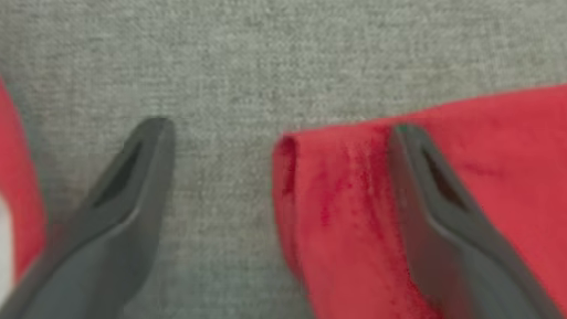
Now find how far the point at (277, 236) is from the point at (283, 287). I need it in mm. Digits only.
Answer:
9
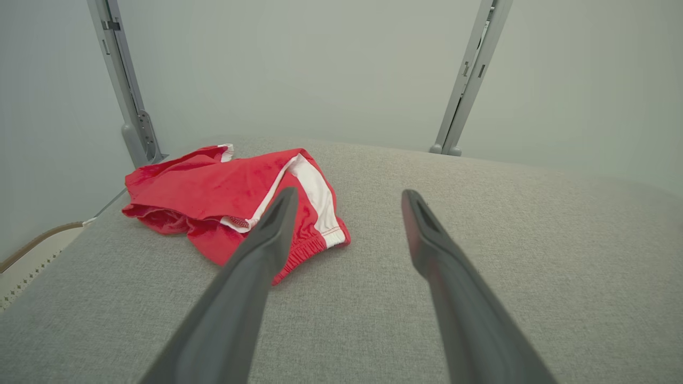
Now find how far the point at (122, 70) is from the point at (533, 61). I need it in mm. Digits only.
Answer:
1166
